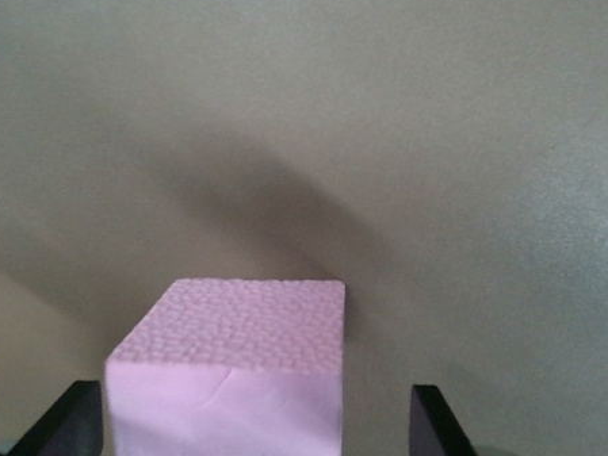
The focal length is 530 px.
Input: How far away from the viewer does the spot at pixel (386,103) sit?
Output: Its depth is about 6.4 in.
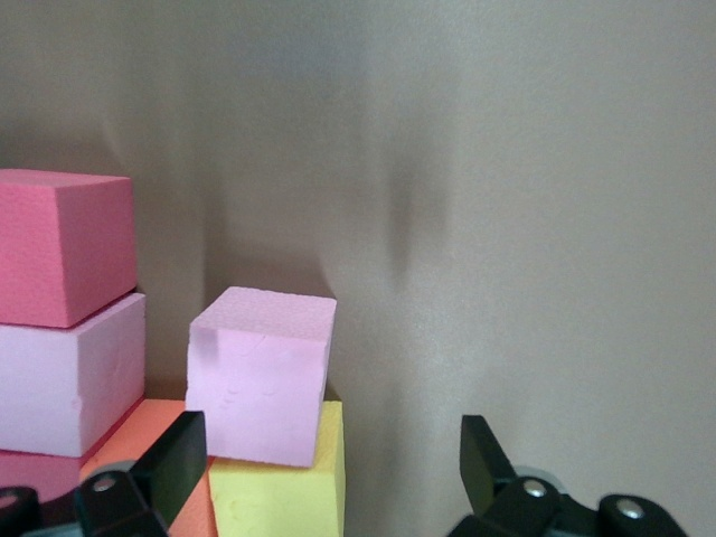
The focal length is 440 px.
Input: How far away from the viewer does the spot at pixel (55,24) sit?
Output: Its depth is about 8.0 in.
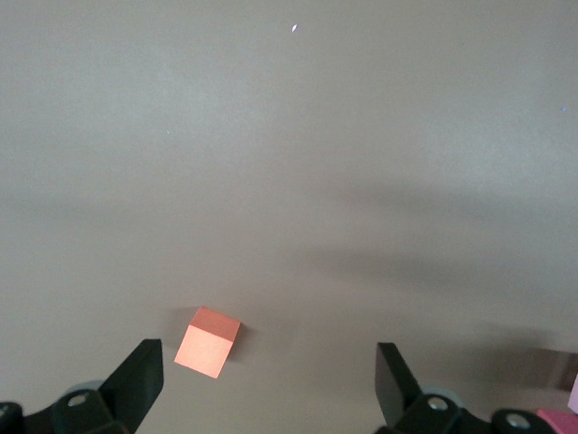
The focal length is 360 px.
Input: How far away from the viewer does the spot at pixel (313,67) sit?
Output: Its depth is about 18.1 in.
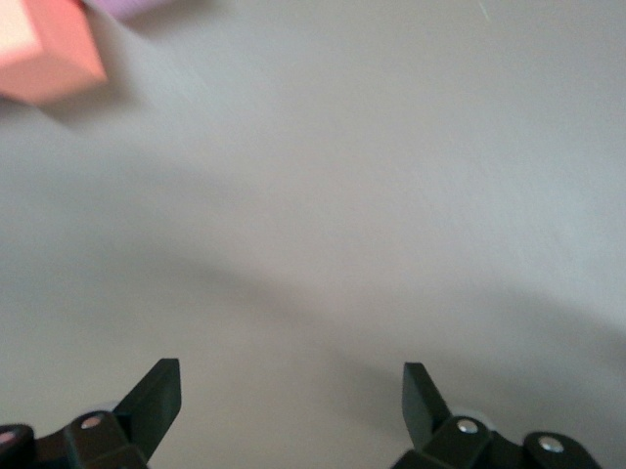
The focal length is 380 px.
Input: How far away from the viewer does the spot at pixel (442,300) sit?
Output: Its depth is about 11.0 in.
